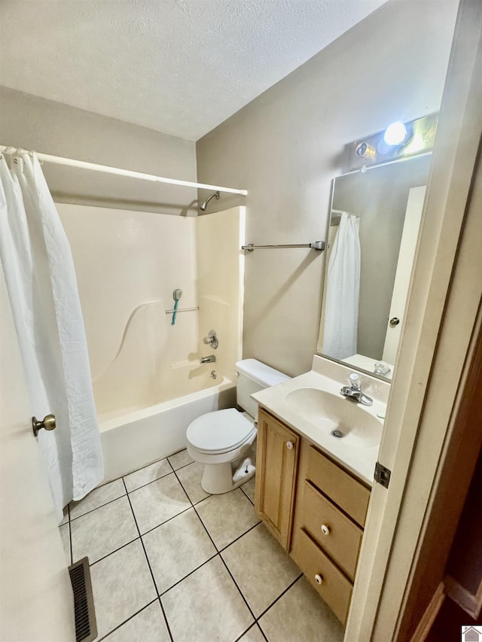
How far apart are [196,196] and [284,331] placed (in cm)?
153

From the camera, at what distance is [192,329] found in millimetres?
2504

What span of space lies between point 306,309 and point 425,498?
40.8 inches

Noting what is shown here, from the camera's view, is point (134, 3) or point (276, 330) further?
point (276, 330)

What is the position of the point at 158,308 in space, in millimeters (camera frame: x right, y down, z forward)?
(-757, -117, 2277)

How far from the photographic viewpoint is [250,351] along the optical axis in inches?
76.5

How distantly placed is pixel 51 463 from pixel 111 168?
5.34 ft

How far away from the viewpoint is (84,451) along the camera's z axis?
1.44 m

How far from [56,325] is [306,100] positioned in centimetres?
177

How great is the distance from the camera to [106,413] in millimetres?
2107

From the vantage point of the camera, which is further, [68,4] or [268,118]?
[268,118]

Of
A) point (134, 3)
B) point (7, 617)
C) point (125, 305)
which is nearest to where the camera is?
point (7, 617)

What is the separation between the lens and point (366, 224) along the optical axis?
46.1 inches

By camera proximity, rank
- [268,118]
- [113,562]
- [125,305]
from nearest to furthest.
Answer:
1. [113,562]
2. [268,118]
3. [125,305]

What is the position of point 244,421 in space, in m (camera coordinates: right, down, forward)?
(0.02, 0.66, 1.61)

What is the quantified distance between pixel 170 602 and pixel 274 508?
0.58 metres

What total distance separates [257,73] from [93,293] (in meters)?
1.81

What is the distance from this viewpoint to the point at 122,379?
2176 millimetres

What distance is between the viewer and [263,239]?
1661 mm

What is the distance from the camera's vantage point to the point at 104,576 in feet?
3.81

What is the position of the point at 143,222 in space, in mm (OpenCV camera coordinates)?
(-818, -828, 2082)

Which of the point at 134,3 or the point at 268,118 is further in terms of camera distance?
the point at 268,118

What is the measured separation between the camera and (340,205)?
48.8 inches
